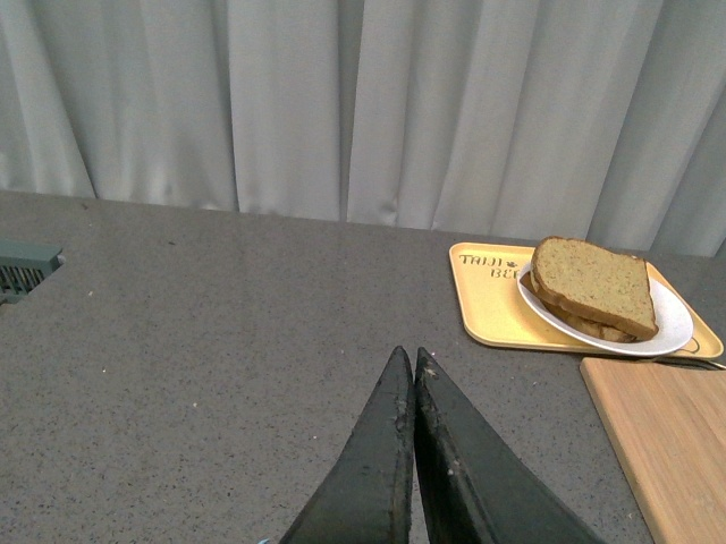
Looking through the camera, the point at 157,279 is about 60 cm away.
Looking through the camera, the point at 343,314 is about 56 cm away.
Measured from the camera, the point at 432,183 is 72 cm away.
Looking through the camera, the point at 570,220 is about 73 cm away.
The 3D distance between the point at 347,289 and the point at 157,279 comes to 25 cm.
Seen from the camera, of the point at 345,241 and the point at 347,289 the further one is the point at 345,241.
The depth of the point at 337,74 is 64 cm.
